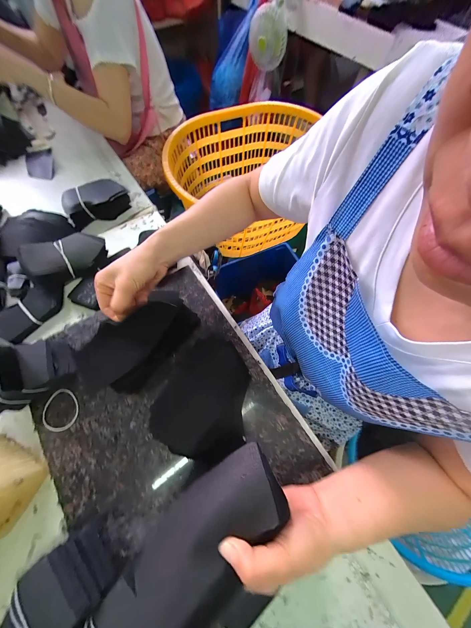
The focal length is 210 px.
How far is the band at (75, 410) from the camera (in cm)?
33.8
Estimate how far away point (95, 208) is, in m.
0.49
